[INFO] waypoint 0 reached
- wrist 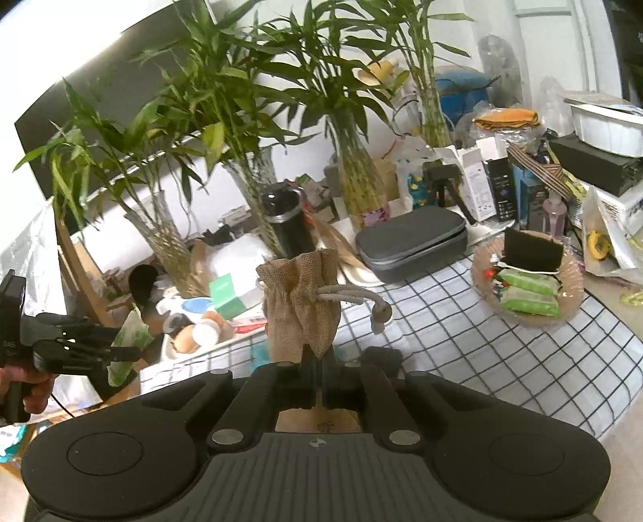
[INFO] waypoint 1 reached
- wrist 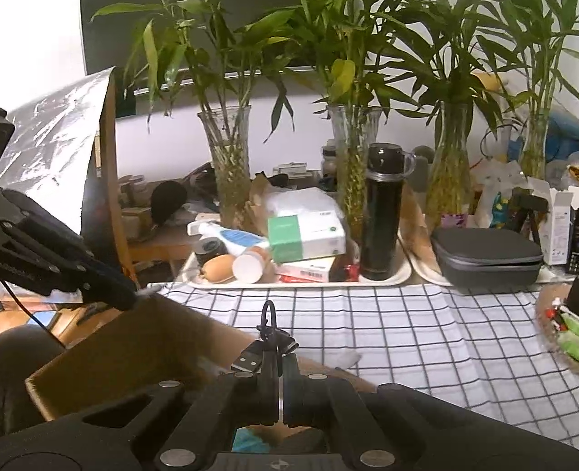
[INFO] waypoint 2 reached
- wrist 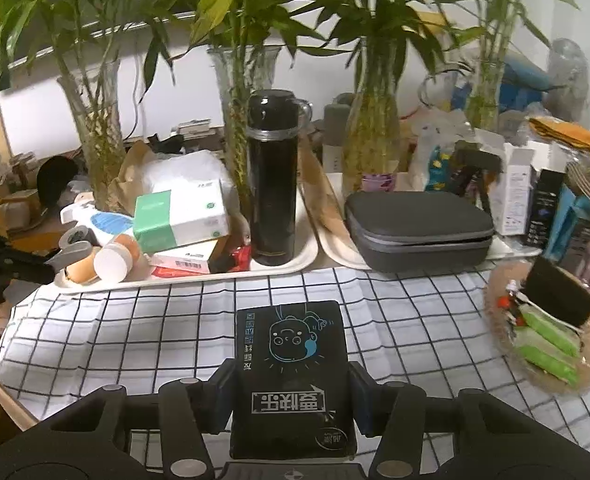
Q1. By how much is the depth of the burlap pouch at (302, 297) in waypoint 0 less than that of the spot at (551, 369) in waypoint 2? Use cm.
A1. 19.0 cm

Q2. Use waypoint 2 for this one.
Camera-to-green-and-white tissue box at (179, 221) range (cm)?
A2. 45.9 cm

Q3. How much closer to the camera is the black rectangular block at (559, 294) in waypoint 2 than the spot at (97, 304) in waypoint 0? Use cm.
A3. 31.3 cm

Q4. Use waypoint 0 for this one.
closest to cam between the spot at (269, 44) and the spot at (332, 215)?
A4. The spot at (269, 44)

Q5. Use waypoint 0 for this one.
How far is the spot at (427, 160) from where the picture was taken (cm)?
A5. 64.5 cm

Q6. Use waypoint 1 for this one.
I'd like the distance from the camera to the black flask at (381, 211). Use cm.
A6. 55.7 cm

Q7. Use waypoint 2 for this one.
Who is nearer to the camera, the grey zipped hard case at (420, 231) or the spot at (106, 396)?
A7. The spot at (106, 396)

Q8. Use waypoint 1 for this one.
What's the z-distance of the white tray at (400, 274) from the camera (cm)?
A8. 61.2 cm

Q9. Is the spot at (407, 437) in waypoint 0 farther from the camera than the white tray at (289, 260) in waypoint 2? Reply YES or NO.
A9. NO

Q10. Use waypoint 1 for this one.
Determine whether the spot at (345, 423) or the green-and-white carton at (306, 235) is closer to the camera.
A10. The spot at (345, 423)

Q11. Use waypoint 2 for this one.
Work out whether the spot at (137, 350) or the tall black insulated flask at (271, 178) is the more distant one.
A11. The tall black insulated flask at (271, 178)

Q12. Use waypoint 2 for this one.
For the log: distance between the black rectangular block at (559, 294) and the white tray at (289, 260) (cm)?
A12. 41.0 cm

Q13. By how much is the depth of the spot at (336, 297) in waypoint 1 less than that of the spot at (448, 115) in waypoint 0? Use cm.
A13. 37.2 cm

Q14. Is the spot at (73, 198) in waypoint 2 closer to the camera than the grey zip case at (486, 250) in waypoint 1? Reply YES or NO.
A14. NO

